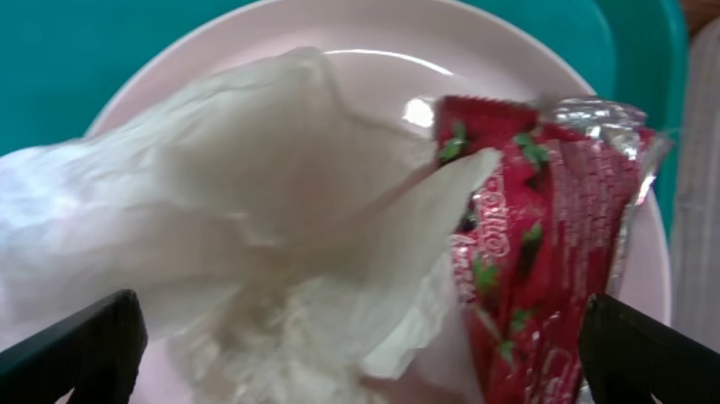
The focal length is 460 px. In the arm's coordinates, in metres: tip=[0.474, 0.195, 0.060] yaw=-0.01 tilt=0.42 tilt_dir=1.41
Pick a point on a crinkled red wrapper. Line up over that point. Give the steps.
Crinkled red wrapper: at (536, 233)
Spot straight below the gripper: (349, 258)
Offset right in the image ≈ 0.051 m
Offset up in the image ≈ 0.012 m
Image right, in the arm's axes = (cos(yaw), sin(yaw)) = (cos(-0.01), sin(-0.01)) = (1.000, -0.010)
Image up, in the arm's axes = (-sin(yaw), cos(yaw)) = (0.010, 1.000)
Move = offset right × image right + offset up × image up = 0.051 × (1.000, -0.010) + 0.012 × (0.010, 1.000) = (0.051, 0.011) m
New position = tip + move = (0.474, 0.195) + (0.051, 0.011) = (0.525, 0.206) m
Length of the move = √(0.051² + 0.011²) = 0.052 m
Already lined up (within 0.02 m)? 0.052 ≥ 0.02, so no
